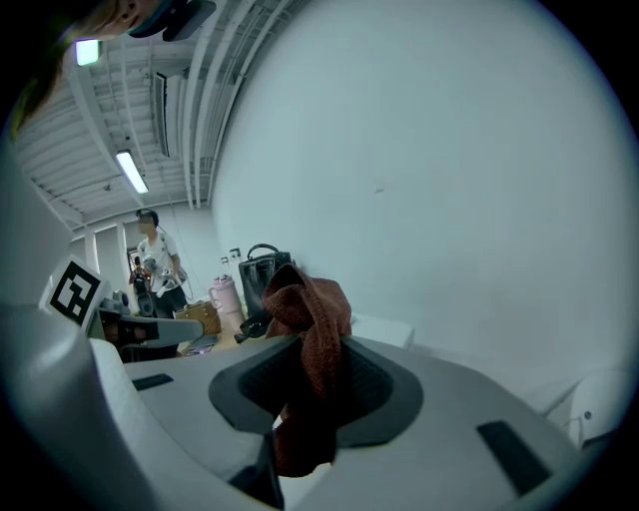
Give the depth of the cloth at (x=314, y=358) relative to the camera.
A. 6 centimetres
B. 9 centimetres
B. 9 centimetres
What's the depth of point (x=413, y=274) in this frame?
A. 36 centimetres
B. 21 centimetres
A. 36 centimetres
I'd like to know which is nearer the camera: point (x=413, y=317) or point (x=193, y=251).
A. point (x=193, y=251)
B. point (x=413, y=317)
B. point (x=413, y=317)
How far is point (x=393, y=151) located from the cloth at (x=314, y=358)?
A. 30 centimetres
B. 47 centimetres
B. 47 centimetres
